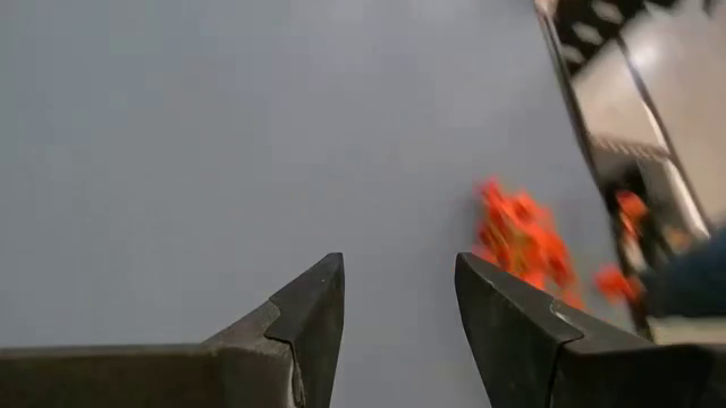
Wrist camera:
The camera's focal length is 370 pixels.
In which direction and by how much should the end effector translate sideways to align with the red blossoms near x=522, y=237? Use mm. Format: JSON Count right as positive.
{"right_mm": 94}
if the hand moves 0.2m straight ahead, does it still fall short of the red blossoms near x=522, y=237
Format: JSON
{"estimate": false}
